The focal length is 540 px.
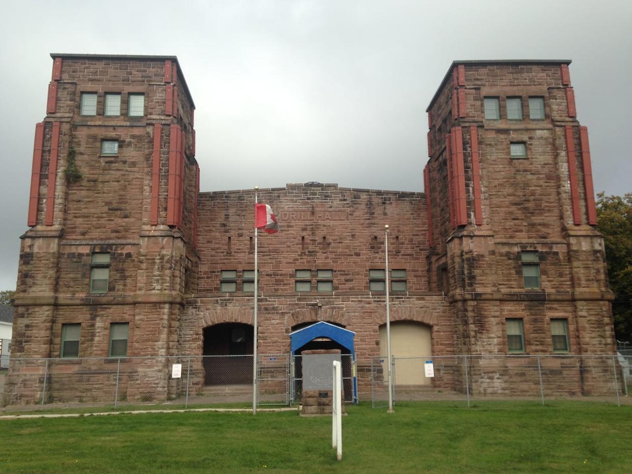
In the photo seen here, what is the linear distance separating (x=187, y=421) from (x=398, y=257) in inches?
640

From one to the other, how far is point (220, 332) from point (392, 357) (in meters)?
11.1

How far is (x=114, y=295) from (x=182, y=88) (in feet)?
36.0

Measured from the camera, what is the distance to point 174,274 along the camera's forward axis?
23234 millimetres

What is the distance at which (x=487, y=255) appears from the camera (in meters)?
23.7

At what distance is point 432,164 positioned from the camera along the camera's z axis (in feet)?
97.1

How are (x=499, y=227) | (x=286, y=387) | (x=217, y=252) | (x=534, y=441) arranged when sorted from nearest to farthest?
1. (x=534, y=441)
2. (x=286, y=387)
3. (x=499, y=227)
4. (x=217, y=252)

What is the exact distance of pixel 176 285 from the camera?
23.2 meters

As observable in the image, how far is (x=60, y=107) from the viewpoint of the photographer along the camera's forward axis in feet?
79.5

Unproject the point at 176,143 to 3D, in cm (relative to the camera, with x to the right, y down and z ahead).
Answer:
(-624, -419, 2414)

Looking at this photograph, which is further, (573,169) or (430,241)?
(430,241)

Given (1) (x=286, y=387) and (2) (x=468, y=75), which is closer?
(1) (x=286, y=387)

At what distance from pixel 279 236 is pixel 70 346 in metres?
11.5

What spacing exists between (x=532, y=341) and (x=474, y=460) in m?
12.8

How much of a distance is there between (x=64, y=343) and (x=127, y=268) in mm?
3994

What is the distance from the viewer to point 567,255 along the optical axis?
2395cm

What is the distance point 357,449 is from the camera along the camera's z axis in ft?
41.0

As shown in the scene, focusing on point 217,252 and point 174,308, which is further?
point 217,252

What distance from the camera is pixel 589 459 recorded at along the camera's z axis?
39.2 feet

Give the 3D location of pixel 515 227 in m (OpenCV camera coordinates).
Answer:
(8.97, -0.42, 24.25)

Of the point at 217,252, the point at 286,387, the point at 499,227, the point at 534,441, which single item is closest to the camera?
the point at 534,441

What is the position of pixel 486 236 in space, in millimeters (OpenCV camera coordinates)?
(7530, -11, 23828)

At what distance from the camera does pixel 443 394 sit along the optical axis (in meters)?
22.7
